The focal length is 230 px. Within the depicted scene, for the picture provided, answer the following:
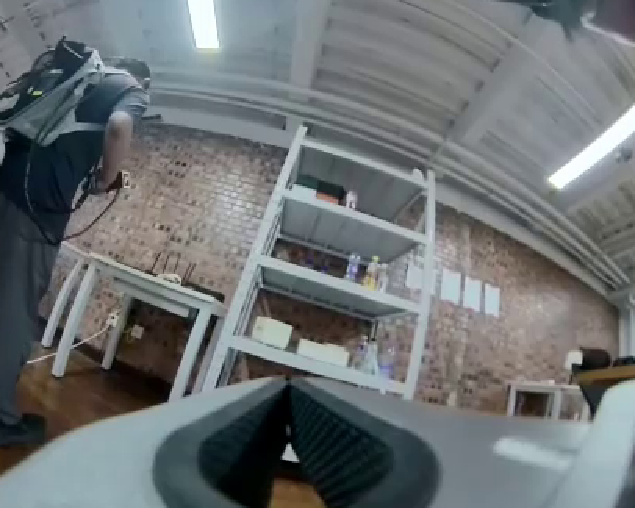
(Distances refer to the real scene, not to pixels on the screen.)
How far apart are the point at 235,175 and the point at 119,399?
71.02 inches

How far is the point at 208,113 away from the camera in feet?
6.790

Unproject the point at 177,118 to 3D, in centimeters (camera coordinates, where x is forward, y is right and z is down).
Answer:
(196.6, -137.8, -143.6)

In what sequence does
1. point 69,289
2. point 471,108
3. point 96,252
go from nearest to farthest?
1. point 69,289
2. point 96,252
3. point 471,108

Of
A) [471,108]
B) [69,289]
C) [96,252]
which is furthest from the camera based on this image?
[471,108]

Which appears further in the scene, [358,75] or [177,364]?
[358,75]

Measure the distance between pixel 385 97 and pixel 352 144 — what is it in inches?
21.83

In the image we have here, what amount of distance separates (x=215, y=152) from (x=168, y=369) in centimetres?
182.8

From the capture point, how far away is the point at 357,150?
2331mm

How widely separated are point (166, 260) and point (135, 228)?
422 mm

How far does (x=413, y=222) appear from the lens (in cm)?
213.4

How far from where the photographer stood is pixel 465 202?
2.387 meters

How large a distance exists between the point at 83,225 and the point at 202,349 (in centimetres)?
150.3

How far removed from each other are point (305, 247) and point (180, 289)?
100.1cm

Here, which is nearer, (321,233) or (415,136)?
(321,233)

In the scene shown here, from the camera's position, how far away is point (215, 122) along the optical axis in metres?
2.033

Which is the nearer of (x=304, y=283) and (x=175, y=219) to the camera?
(x=304, y=283)

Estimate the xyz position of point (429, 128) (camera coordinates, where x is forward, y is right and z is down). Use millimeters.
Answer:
(2144, 1127, -1218)

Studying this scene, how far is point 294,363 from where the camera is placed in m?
0.958

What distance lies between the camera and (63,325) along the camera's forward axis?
110.6cm

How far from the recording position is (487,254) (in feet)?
7.388

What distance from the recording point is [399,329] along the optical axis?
1.744 meters

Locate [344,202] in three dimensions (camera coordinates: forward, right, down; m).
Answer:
(1.390, 0.164, -0.303)
